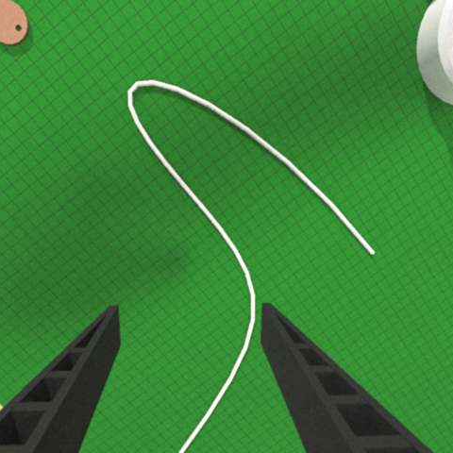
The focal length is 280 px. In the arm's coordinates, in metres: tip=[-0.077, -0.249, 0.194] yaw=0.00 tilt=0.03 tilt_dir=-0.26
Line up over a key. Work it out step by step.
Key: pixel (3, 20)
Going straight down, the gripper lands at: (185, 248)
Offset right in the picture ~ -0.117 m
Offset up in the picture ~ 0.157 m
Picture right, in the arm's axes = (cos(yaw), sin(yaw)) = (cos(0.00), sin(0.00)) = (1.000, 0.000)
Picture up, in the arm's axes = (-sin(yaw), cos(yaw)) = (0.000, 1.000)
Move = offset right * picture right + offset up * picture up = -0.117 * (1.000, 0.000) + 0.157 * (0.000, 1.000) = (-0.117, 0.157) m
Target = tip + move = (-0.077, -0.249) + (-0.117, 0.157) = (-0.194, -0.092) m
Length of the move = sqrt((-0.117)**2 + 0.157**2) = 0.196 m
Lined up already (within 0.02 m)? 0.196 >= 0.02, so no
